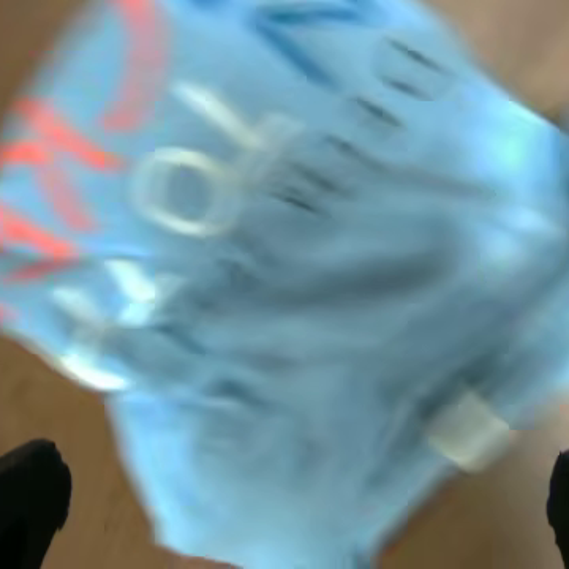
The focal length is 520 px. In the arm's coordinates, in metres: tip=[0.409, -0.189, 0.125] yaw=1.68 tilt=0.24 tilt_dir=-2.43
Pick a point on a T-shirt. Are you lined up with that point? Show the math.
T-shirt: pixel (323, 271)
Going straight down, the gripper lands at: (346, 296)
Gap right in the image ≈ -0.009 m
Gap up in the image ≈ 0.009 m
Image right, in the arm's axes = (cos(yaw), sin(yaw)) = (cos(1.68), sin(1.68)) = (-0.109, 0.994)
Image up, in the arm's axes = (-sin(yaw), cos(yaw)) = (-0.994, -0.109)
Move = gap right × image right + gap up × image up = -0.009 × (-0.109, 0.994) + 0.009 × (-0.994, -0.109) = (-0.008, -0.010) m
Target = tip + move = (0.409, -0.189) + (-0.008, -0.010) = (0.401, -0.199) m
Length of the move = √((-0.008)² + (-0.010)²) = 0.013 m
Lined up (within 0.02 m)? 0.013 < 0.02, so yes
